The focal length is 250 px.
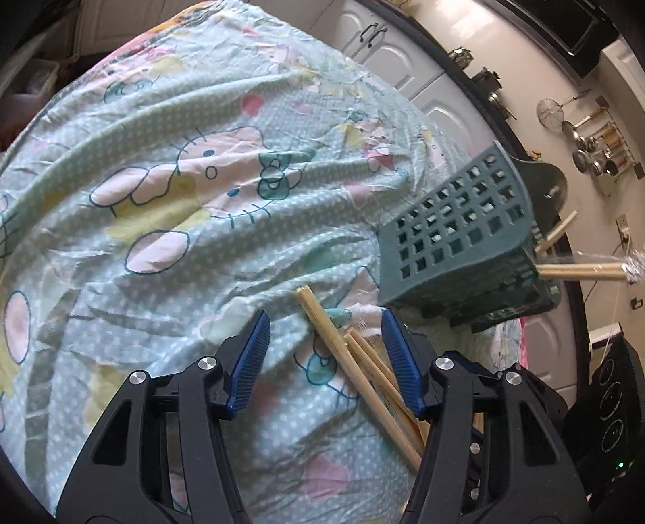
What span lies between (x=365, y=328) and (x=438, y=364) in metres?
0.081

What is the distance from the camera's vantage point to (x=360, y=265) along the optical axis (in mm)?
171

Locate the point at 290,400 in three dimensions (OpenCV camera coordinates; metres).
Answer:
(-0.016, 0.073, 0.111)

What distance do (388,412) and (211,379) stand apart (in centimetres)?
11.9

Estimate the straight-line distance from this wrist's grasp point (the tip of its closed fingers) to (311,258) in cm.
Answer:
4.0

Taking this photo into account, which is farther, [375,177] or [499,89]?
[499,89]

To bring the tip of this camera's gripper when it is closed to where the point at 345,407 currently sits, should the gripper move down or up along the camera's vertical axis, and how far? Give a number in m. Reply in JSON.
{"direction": "down", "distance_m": 0.053}

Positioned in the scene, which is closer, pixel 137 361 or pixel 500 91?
pixel 137 361

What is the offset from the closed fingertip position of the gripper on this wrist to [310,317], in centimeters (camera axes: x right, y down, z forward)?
(-0.6, -0.2, 0.1)

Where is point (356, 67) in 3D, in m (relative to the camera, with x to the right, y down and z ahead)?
(0.064, -0.359, 0.369)

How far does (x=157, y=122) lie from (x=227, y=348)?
0.143 meters

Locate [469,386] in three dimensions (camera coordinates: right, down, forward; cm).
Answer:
(4.7, 4.1, 6.1)

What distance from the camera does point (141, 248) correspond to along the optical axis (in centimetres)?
9.7

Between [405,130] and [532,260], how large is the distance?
298 millimetres

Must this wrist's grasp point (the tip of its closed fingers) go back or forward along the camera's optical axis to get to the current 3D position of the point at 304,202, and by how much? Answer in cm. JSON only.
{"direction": "forward", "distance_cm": 3.1}

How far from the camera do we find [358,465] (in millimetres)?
113

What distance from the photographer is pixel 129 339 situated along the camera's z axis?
0.080 meters

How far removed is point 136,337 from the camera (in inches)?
3.25

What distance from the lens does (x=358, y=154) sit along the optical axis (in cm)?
22.6

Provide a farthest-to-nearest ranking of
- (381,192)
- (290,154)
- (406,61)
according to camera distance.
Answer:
1. (406,61)
2. (381,192)
3. (290,154)

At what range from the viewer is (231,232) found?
126 millimetres

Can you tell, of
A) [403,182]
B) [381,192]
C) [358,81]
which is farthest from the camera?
[358,81]

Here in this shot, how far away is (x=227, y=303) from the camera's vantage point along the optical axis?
0.373ft

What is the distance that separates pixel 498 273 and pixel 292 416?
14.5cm

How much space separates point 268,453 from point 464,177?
7.76 inches

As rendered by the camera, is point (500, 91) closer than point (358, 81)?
No

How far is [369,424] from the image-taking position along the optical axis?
0.129 metres
